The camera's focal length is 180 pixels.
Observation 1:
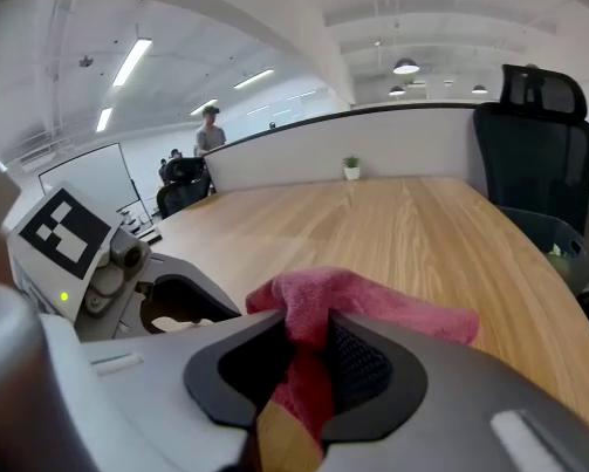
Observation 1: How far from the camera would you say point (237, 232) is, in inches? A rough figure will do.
17 inches.
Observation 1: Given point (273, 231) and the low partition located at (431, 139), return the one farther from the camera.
The low partition located at (431, 139).
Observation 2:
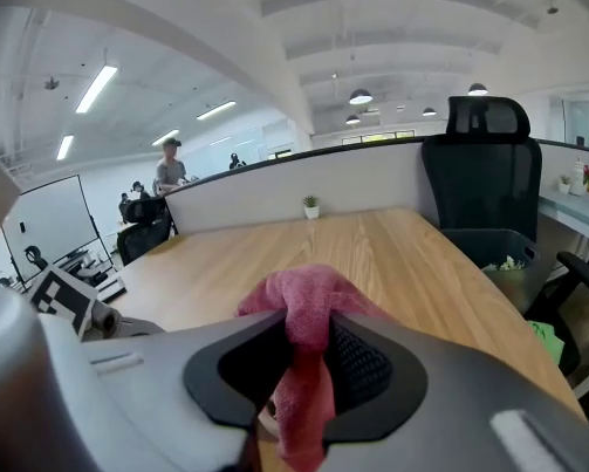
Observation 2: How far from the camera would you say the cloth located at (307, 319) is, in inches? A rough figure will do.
4 inches.
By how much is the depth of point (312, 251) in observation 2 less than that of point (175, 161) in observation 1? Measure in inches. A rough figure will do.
16 inches.
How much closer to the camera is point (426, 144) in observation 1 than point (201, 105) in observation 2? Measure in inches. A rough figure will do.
149 inches.
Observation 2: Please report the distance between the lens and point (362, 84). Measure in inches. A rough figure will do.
165 inches.
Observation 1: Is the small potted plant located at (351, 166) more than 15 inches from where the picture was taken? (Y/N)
Y.
